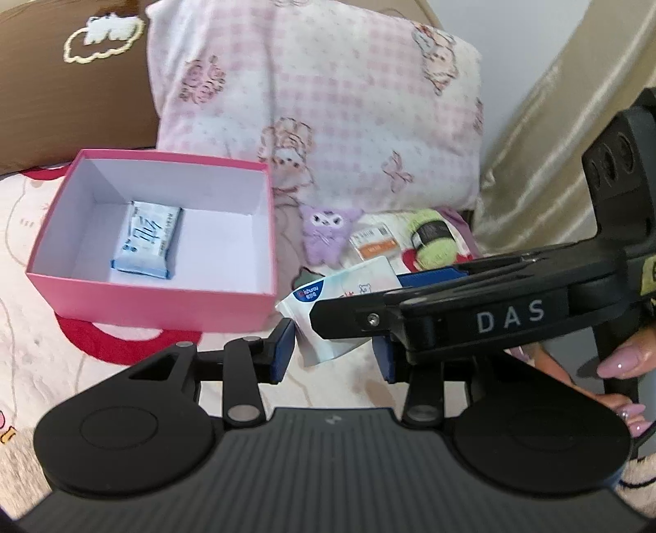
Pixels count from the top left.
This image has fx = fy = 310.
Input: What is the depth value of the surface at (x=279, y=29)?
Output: about 37.3 centimetres
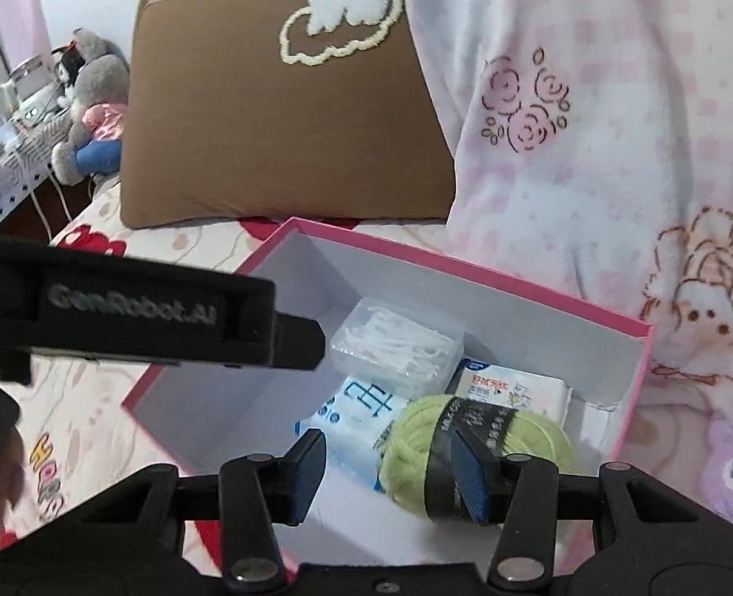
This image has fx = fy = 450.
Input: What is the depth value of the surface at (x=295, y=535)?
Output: about 28.9 centimetres
